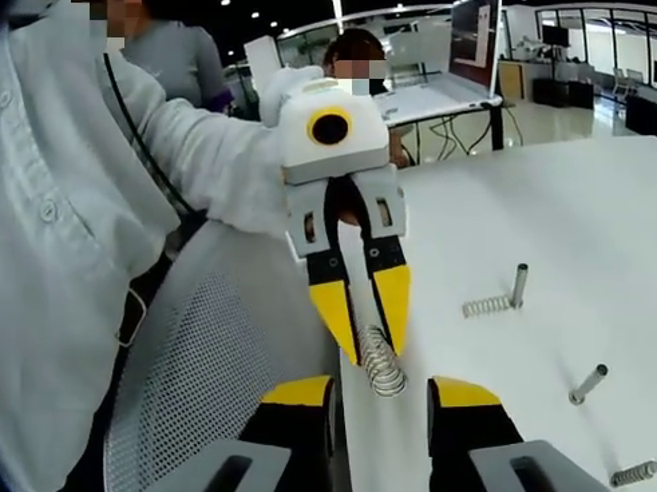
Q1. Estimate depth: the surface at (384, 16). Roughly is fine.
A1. 159 in

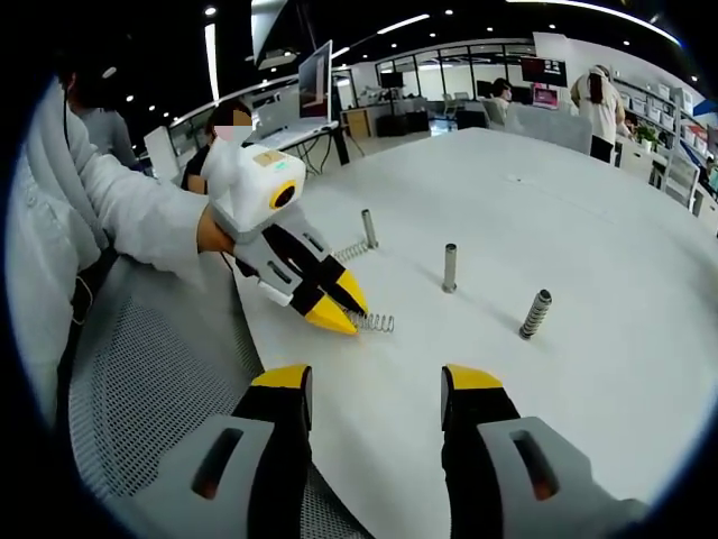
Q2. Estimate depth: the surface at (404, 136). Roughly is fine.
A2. 175 in

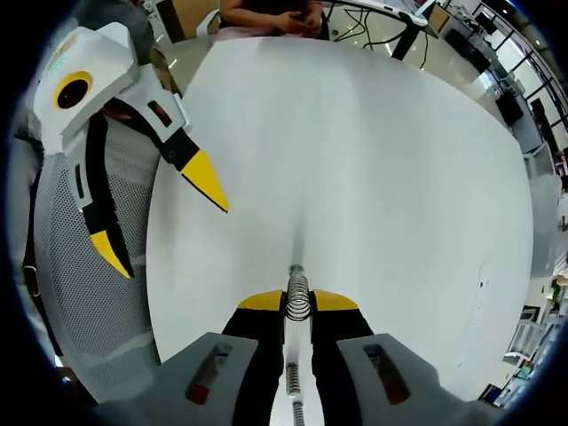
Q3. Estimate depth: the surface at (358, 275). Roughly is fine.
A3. 8 in

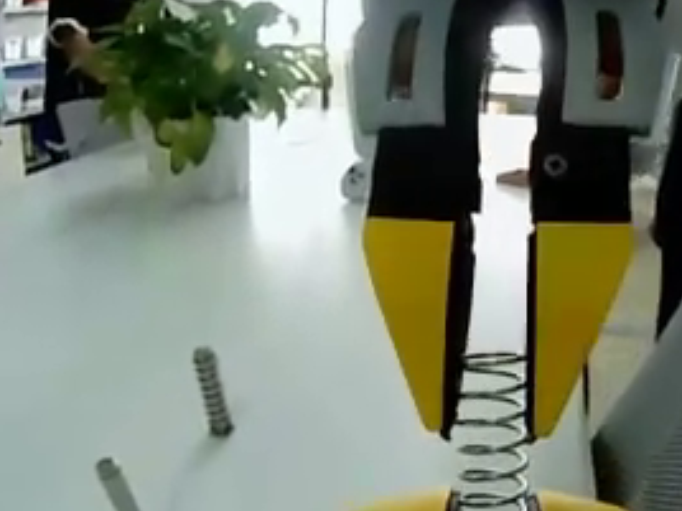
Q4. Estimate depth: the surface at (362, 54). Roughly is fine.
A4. 5 in

